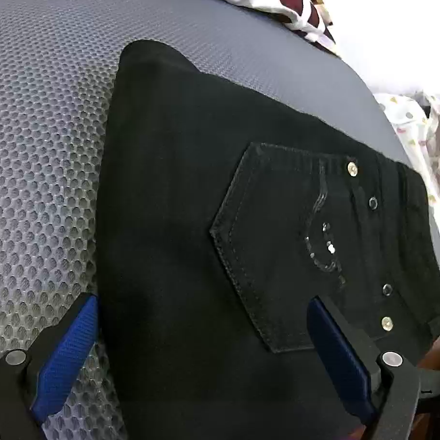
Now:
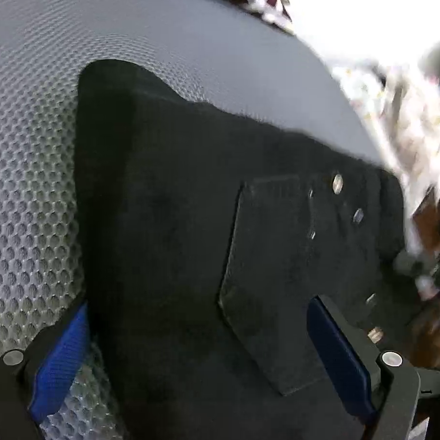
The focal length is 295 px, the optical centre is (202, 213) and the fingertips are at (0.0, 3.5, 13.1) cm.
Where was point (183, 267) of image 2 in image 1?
[180, 206]
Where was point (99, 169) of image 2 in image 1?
[122, 125]
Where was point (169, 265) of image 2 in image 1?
[166, 207]
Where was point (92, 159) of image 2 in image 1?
[119, 118]
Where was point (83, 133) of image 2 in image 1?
[113, 102]
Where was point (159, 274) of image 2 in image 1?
[155, 213]
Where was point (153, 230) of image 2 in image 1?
[158, 176]
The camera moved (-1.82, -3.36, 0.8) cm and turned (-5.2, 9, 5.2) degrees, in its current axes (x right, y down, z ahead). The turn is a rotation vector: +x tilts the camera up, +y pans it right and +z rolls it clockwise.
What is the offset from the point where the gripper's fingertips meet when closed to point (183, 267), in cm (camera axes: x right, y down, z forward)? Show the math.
In image 1: (180, 206)
Lens distortion: small
With the camera's turn undone = (180, 206) rotated by (5.2, -9, -5.2) degrees = (130, 183)
Parallax in y = 183 - 267 = -84 px
Pixels from centre = 183 - 213 = -30 px
Depth = (focal length · move down - pixels from centre · move ahead) / parallax = (295 · (-3.36) - (-30) · 0.8) / (-84) = (-991.2 - (-24)) / (-84) = -967.2 / (-84) = 11.5 cm
Right of the camera = (x - centre x) · depth / focal length = (183 - 202) · 11.5 / 295 = -0.7 cm
Down from the camera = (y - centre y) · depth / focal length = (267 - 213) · 11.5 / 295 = 2.1 cm
Offset = (right, down, depth) - fingertips = (-0.7, 2.1, 11.5) - (0.0, 3.5, 13.1) = (-0.7, -1.4, -1.6) cm
Between the fingers? maybe
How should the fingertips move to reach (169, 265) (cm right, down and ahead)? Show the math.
In image 1: (166, 207)
Lens distortion: small
With the camera's turn undone = (166, 207) rotated by (5.2, -9, -5.2) degrees = (116, 185)
Parallax in y = 185 - 265 = -80 px
Pixels from centre = 185 - 213 = -28 px
Depth = (focal length · move down - pixels from centre · move ahead) / parallax = (295 · (-3.36) - (-28) · 0.8) / (-80) = (-991.2 - (-22.4)) / (-80) = -968.8 / (-80) = 12.1 cm
Right of the camera = (x - centre x) · depth / focal length = (169 - 202) · 12.1 / 295 = -1.4 cm
Down from the camera = (y - centre y) · depth / focal length = (265 - 213) · 12.1 / 295 = 2.1 cm
Offset = (right, down, depth) - fingertips = (-1.4, 2.1, 12.1) - (0.0, 3.5, 13.1) = (-1.4, -1.4, -1.0) cm
Between the fingers? maybe
